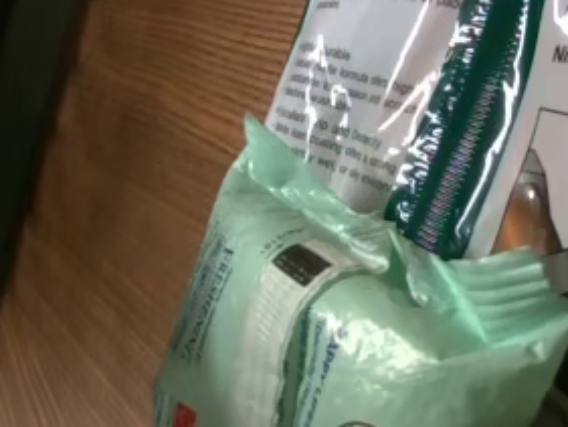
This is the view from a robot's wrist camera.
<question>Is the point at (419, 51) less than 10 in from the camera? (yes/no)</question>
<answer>yes</answer>
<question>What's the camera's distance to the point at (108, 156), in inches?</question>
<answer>11.3 in</answer>
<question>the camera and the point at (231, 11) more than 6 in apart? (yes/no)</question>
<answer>yes</answer>
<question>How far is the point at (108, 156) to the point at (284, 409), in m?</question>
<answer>0.216 m</answer>
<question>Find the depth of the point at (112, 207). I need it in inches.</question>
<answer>10.7 in</answer>
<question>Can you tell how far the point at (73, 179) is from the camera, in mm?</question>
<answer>319 mm</answer>
